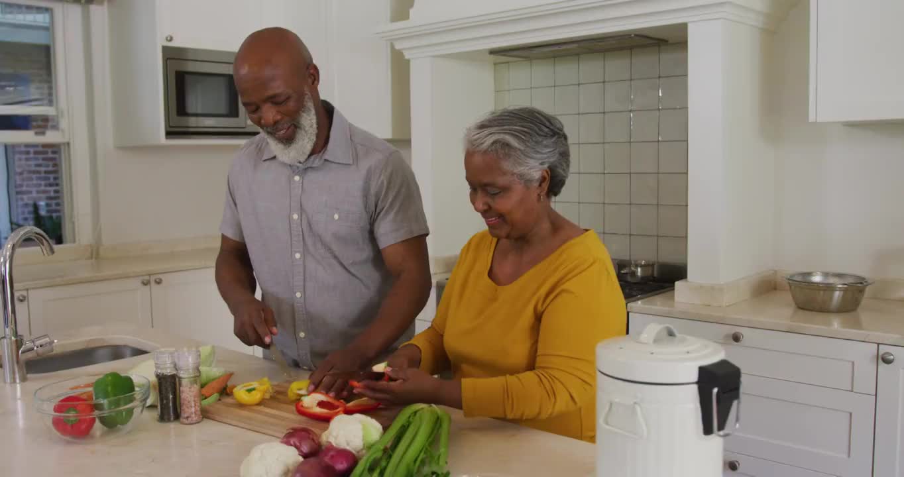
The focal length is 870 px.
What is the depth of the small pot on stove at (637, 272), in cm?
356.1
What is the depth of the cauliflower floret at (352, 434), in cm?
144.9
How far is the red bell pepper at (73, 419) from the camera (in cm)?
164.6
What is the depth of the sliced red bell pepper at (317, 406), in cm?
171.4
